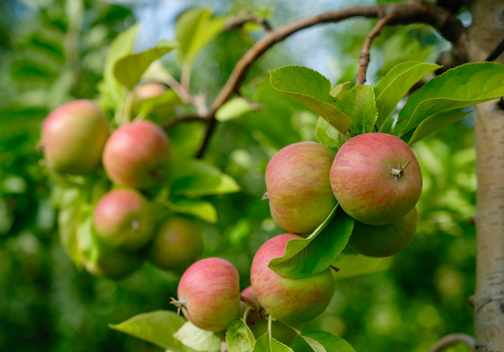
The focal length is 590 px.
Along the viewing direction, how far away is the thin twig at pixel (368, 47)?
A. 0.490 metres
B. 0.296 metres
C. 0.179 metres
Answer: A
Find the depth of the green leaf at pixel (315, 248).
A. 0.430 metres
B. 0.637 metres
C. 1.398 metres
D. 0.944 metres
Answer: A
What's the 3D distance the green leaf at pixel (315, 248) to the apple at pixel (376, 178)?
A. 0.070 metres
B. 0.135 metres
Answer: A
